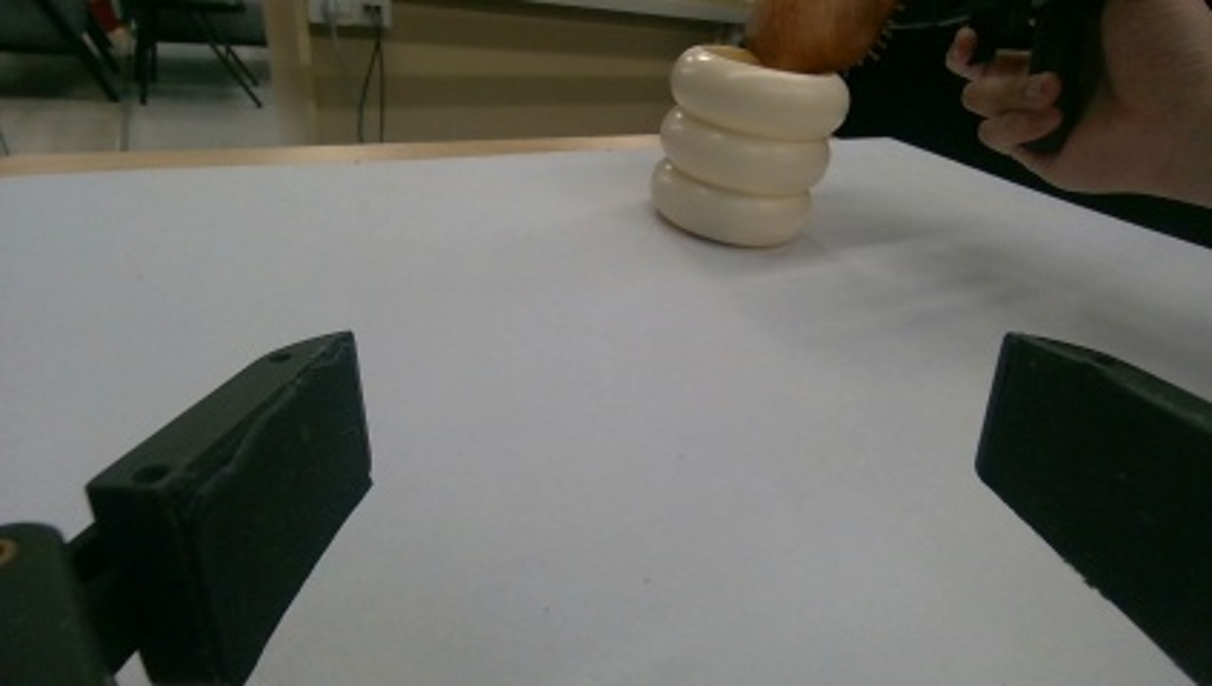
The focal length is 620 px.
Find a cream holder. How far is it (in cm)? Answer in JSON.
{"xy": [756, 118], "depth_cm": 33.2}
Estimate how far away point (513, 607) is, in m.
0.16
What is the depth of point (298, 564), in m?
0.07
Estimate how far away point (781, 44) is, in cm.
33.8
